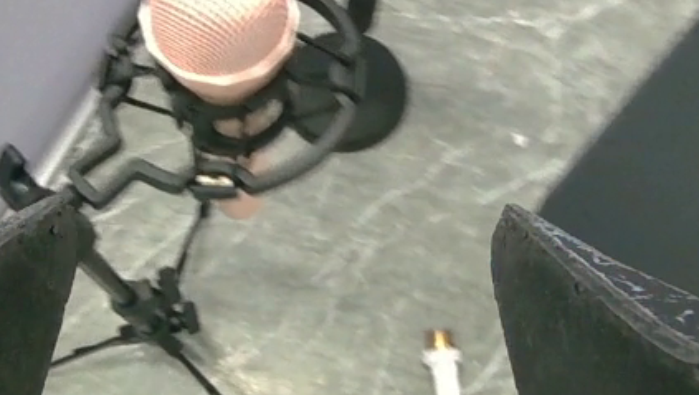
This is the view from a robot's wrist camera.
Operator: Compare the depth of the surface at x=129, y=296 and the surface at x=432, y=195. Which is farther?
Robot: The surface at x=432, y=195 is further.
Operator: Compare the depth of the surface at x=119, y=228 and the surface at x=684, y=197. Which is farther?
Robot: The surface at x=119, y=228 is further.
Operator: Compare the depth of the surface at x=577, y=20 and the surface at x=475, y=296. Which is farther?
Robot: The surface at x=577, y=20 is further.
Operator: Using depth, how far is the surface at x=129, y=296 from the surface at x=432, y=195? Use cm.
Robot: Close to 28.9 cm.
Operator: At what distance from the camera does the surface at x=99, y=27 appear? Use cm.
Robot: I'd estimate 59.8 cm.
